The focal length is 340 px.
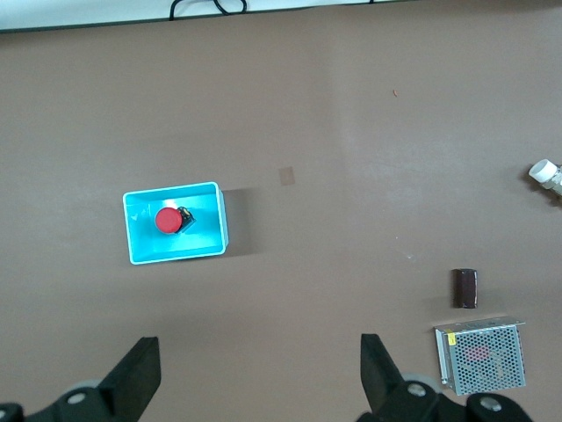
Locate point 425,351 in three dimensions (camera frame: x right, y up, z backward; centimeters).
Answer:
(23.7, -22.8, -56.4)

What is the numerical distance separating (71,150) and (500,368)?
2.587ft

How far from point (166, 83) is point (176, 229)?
0.852 feet

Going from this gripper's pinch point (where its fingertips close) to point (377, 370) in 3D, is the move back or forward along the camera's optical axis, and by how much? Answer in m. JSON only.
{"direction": "back", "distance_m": 0.043}

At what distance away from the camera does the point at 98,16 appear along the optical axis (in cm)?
56.6

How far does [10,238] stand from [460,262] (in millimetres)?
763

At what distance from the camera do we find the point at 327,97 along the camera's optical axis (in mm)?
572

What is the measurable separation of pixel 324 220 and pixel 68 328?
0.469 meters

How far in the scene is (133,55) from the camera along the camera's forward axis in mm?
578

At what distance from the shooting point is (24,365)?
22.50 inches

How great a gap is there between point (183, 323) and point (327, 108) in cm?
43.5

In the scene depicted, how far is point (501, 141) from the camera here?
568 mm

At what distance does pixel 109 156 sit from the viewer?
0.576 m

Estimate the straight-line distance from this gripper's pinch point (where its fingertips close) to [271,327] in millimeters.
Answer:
423

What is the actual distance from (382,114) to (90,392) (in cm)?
56.3

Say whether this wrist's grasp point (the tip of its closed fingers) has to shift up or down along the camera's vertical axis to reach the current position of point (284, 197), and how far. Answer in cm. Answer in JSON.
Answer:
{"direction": "up", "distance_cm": 9.1}

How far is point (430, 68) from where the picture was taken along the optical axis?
571mm

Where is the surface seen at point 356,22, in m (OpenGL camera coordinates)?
(0.124, 0.326, -0.573)

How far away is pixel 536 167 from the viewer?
0.550 m

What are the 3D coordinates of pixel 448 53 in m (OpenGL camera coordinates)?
(0.278, 0.273, -0.571)

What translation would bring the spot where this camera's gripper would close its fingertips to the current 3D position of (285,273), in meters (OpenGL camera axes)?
(0.014, -0.036, -0.405)

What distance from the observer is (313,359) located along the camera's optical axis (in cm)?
56.6
